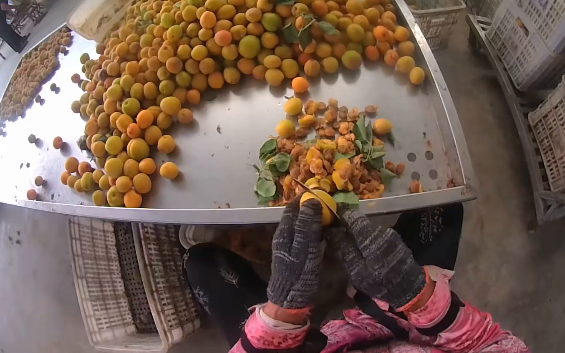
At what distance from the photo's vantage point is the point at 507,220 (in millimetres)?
669

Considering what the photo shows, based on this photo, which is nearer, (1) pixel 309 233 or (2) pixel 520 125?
(1) pixel 309 233

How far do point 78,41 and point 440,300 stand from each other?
1527 mm

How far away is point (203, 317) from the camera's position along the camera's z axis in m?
0.794

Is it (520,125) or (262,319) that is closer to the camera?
(262,319)

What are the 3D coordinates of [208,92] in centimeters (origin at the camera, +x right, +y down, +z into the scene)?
(-17.2, -19.3, 55.7)

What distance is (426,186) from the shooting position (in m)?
0.435

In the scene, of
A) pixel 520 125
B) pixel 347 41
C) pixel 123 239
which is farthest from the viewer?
pixel 123 239

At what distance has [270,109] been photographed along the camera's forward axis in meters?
0.526

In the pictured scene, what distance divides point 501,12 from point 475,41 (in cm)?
21.8

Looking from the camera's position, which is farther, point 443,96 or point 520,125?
point 520,125

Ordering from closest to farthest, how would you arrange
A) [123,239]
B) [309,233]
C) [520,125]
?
[309,233]
[520,125]
[123,239]

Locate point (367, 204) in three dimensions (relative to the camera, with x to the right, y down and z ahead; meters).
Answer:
(0.137, 0.047, 0.399)

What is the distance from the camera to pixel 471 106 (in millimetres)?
827

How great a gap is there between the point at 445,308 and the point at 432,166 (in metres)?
0.295

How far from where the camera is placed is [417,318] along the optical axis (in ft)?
0.776

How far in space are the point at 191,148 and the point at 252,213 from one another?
0.226 m

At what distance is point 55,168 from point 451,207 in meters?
1.062

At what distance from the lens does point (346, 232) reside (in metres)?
0.265

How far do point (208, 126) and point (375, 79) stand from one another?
399 mm

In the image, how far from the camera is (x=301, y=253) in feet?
0.823

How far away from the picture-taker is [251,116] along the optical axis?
0.528 meters

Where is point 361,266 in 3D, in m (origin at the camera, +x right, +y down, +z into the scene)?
(0.082, 0.095, 0.247)
